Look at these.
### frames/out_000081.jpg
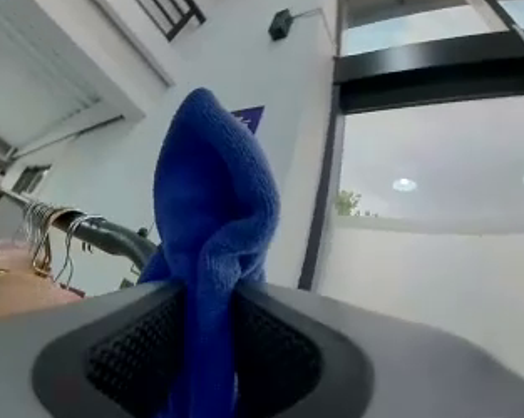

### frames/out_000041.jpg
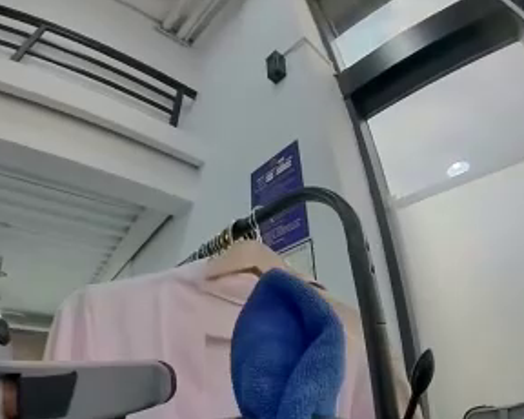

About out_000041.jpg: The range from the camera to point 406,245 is 991 millimetres.
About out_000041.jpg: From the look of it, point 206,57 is 2822 millimetres from the camera.
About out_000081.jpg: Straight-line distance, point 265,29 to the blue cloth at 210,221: 1466 millimetres.
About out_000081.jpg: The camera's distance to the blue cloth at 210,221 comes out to 101 millimetres.
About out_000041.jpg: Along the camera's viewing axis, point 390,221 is 1014 millimetres out.
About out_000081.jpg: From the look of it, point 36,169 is 2793 millimetres from the camera.
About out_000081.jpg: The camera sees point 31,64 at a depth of 1433 millimetres.
